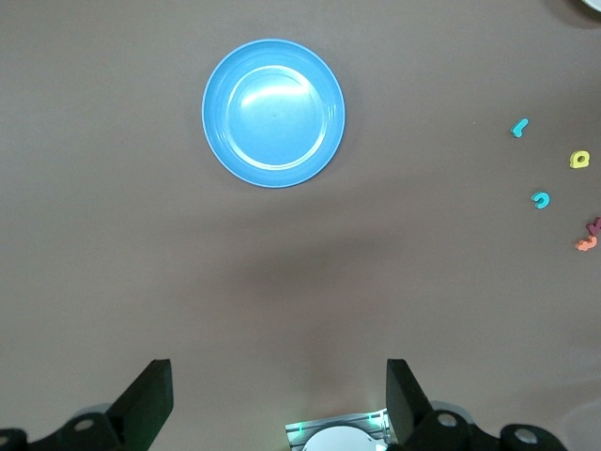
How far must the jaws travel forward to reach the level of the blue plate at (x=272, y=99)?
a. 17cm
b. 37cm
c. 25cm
b. 37cm
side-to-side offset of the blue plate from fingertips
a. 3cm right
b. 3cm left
b. 3cm left
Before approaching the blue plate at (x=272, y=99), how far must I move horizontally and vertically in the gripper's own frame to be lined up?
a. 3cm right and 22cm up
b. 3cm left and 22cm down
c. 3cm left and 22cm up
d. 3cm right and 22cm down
c. 3cm left and 22cm up
